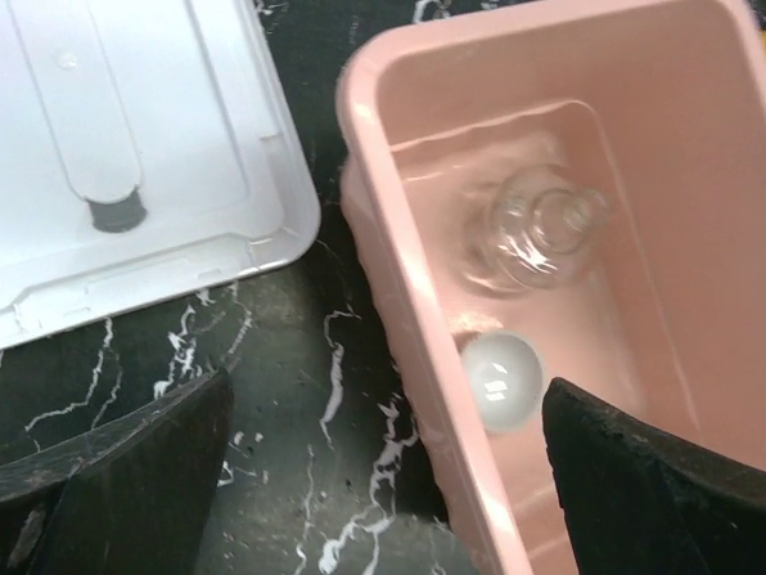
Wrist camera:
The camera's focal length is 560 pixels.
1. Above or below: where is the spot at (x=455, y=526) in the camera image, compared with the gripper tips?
The spot at (x=455, y=526) appears below the gripper tips in the camera image.
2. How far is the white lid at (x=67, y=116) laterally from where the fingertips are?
Something like 18 cm left.
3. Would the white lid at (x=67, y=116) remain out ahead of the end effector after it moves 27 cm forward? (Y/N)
N
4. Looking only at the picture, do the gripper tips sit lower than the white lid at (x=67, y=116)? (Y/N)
Y.
